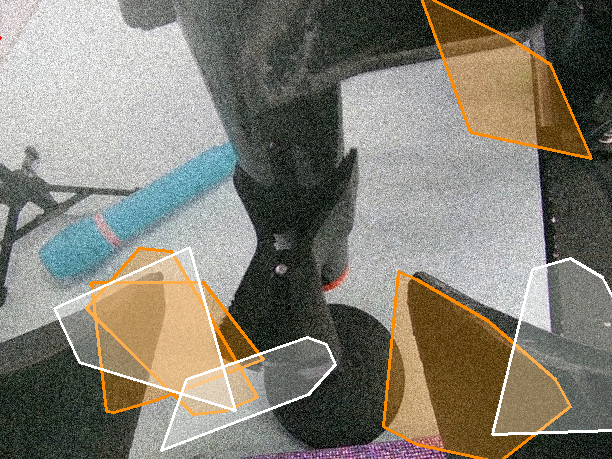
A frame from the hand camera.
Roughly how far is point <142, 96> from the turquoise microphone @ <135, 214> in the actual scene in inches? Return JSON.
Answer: {"value_in": 7.6}
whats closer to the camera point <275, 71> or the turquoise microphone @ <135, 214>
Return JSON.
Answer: {"value": "point <275, 71>"}
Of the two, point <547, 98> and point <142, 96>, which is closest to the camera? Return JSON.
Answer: {"value": "point <547, 98>"}
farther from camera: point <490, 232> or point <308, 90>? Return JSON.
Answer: {"value": "point <490, 232>"}
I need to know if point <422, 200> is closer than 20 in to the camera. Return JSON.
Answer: {"value": true}
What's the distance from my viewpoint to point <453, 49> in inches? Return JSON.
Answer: {"value_in": 3.7}
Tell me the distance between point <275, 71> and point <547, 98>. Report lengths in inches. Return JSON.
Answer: {"value_in": 16.6}
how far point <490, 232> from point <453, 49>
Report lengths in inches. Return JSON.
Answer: {"value_in": 11.7}
